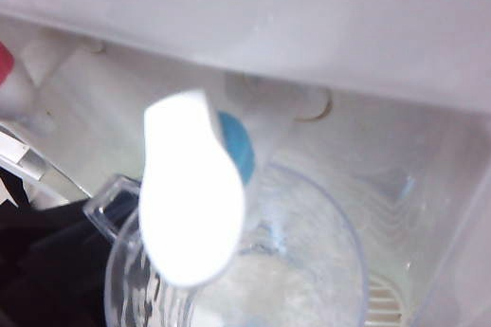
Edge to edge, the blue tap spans 2.0 cm.
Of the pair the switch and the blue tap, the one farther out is the blue tap.
